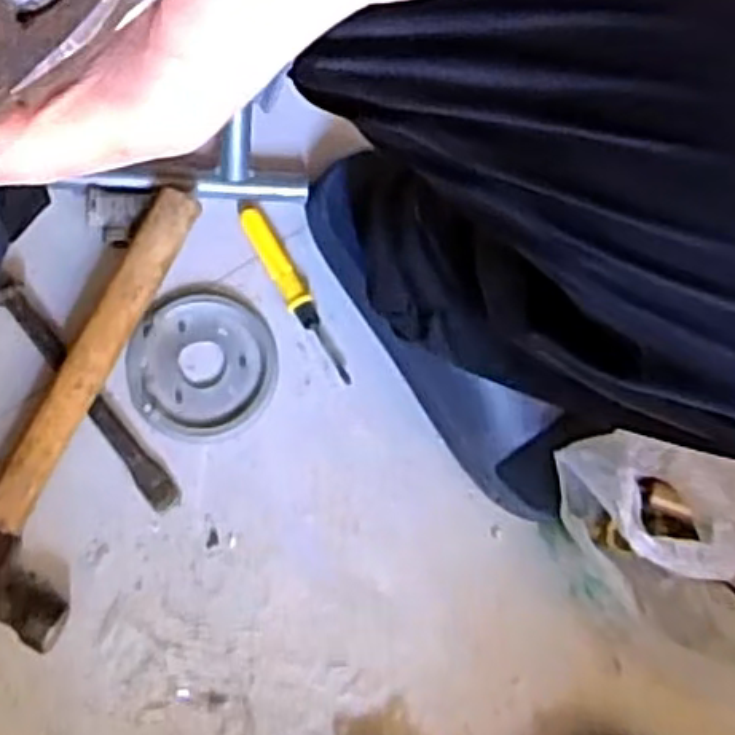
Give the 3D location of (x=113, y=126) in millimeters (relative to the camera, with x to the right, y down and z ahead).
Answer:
(-54, -51, 200)

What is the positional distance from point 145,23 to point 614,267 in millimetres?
158

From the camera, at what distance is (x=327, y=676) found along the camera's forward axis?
64.9 cm

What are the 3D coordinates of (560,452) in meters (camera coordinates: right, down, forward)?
(0.111, 0.046, 0.617)

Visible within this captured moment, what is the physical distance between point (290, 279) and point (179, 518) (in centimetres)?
17.9

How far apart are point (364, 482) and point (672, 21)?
0.450 metres

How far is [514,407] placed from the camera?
0.628 m

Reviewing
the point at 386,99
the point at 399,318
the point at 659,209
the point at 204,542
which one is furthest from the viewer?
the point at 204,542

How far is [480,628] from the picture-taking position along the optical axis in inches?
26.58

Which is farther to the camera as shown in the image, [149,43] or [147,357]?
[147,357]

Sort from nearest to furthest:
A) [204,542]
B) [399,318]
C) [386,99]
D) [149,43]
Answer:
[149,43]
[386,99]
[399,318]
[204,542]

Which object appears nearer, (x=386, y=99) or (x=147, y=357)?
(x=386, y=99)

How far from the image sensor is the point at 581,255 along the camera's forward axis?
304mm

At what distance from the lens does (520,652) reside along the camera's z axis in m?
0.673

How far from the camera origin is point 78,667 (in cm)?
63.3

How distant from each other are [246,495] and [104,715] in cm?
15.8

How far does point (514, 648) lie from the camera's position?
67.3 cm

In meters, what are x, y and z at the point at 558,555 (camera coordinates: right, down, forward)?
(0.119, 0.116, 0.683)

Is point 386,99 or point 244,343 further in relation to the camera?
point 244,343

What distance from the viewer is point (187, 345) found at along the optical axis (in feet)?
2.255

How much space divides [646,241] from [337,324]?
42.1 cm

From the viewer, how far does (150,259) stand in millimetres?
646

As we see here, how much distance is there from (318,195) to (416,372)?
0.141 m
